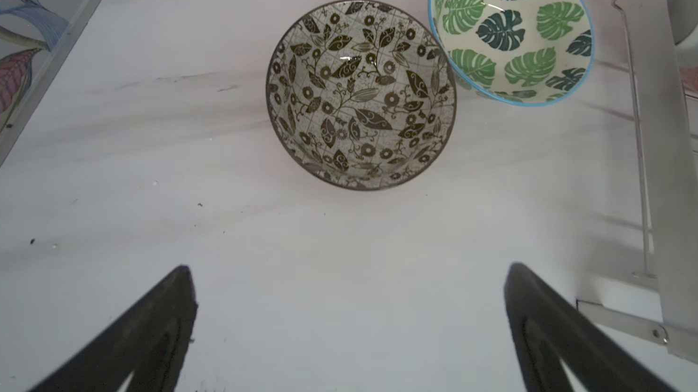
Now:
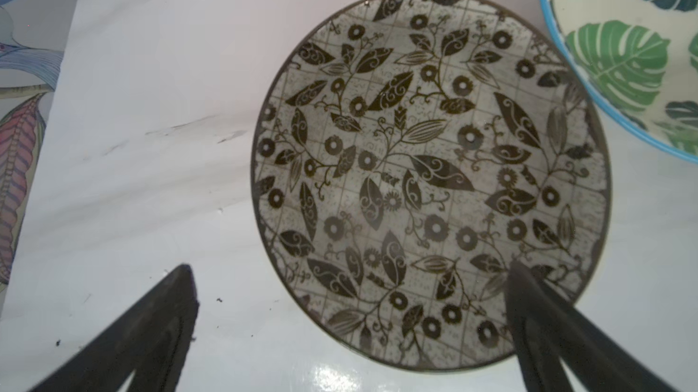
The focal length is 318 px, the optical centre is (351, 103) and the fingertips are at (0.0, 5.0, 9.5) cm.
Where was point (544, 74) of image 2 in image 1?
[429, 51]
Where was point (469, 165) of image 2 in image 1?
[390, 115]
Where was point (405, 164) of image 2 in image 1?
[351, 114]
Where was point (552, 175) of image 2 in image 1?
[432, 108]
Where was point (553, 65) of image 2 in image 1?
[433, 46]
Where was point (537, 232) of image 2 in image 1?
[424, 137]
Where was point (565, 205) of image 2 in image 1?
[437, 118]
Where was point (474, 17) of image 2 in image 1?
[397, 20]
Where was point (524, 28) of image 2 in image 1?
[421, 27]
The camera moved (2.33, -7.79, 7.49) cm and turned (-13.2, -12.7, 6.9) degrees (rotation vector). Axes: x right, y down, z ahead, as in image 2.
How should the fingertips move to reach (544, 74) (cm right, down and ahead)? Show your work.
Match in image 1: (429, 51)
Lens distortion: small
With the camera's turn undone = (429, 51) rotated by (13.2, 12.7, -6.9) degrees = (506, -53)
Disparity in y = -53 - 74 = -127 px
Pixels from centre = -53 - 103 = -156 px
Depth = (focal length × move down - pixels from centre × move ahead) / disparity = (318 × (-7.79) - (-156) × 7.49) / (-127) = (-2477.22 - (-1168.44)) / (-127) = -1308.78 / (-127) = 10.3 cm
Right of the camera = (x - centre x) × depth / focal length = (544 - 351) × 10.3 / 318 = 6.3 cm
Down from the camera = (y - centre y) × depth / focal length = (74 - 103) × 10.3 / 318 = -0.9 cm
Offset = (right, down, depth) - fingertips = (6.3, -0.9, 10.3) - (0.0, 5.0, 9.5) = (6.3, -5.9, 0.8) cm
Is that point where the fingertips would close? no
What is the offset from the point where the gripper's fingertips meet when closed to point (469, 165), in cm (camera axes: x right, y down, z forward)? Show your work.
Match in image 1: (390, 115)
Lens distortion: small
With the camera's turn undone = (390, 115) rotated by (13.2, 12.7, -6.9) degrees = (463, 30)
Disparity in y = 30 - 165 = -135 px
Pixels from centre = 30 - 103 = -73 px
Depth = (focal length × move down - pixels from centre × move ahead) / disparity = (318 × (-7.79) - (-73) × 7.49) / (-135) = (-2477.22 - (-546.77)) / (-135) = -1930.45 / (-135) = 14.3 cm
Right of the camera ≈ 5.3 cm
Down from the camera ≈ 2.6 cm
Offset = (right, down, depth) - fingertips = (5.3, 2.6, 14.3) - (0.0, 5.0, 9.5) = (5.3, -2.4, 4.8) cm
Is that point where the fingertips would close? no
